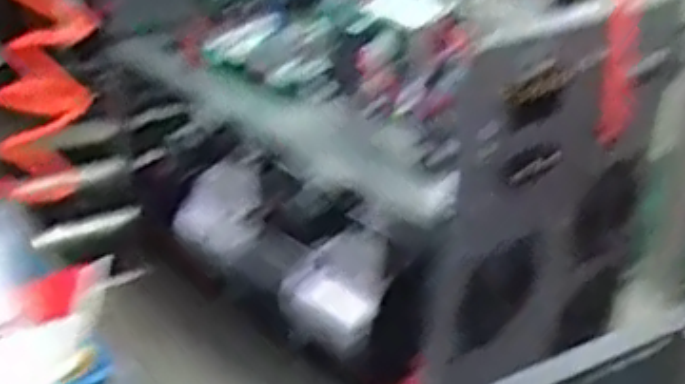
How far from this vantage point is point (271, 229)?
115.3cm

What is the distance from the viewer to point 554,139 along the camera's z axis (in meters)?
0.913

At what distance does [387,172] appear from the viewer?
966 millimetres

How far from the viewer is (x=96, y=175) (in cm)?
156.0

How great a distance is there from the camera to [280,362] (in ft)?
4.981

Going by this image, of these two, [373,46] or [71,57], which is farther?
[71,57]

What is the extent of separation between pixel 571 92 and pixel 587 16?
82 millimetres

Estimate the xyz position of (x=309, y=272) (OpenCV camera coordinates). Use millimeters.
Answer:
(-34, 84, 1102)

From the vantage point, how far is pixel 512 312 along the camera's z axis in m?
0.994

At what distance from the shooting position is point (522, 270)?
973 mm

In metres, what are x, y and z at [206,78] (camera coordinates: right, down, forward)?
(-0.147, -0.123, 1.176)

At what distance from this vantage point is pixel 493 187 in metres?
0.891

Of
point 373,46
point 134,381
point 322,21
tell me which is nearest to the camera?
point 373,46

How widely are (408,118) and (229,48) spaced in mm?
246

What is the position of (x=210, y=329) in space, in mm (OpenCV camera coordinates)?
(-184, 194, 1497)

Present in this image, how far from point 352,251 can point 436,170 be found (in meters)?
0.164

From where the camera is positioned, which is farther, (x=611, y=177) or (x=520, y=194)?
(x=611, y=177)

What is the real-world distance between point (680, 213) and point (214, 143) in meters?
0.571

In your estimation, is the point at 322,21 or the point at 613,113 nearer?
the point at 613,113

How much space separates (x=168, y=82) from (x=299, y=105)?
219 millimetres

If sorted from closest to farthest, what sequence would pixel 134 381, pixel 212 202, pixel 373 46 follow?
pixel 373 46, pixel 212 202, pixel 134 381

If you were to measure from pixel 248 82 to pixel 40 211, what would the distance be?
0.504 metres

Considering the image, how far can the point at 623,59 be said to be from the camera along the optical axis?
936 millimetres
